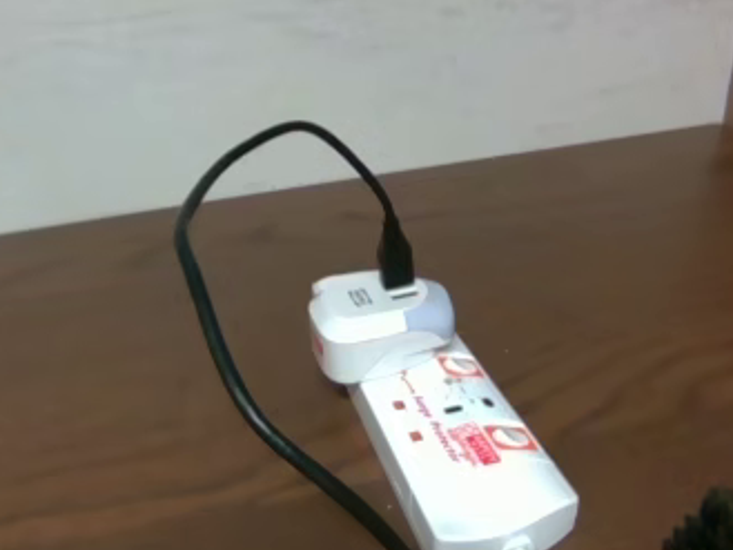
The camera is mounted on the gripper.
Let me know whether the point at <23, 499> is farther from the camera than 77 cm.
No

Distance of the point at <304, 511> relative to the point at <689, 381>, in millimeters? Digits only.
212

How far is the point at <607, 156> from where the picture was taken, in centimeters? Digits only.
66.2

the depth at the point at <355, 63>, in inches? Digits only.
23.6

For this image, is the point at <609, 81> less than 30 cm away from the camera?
No

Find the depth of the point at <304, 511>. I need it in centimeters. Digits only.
31.1

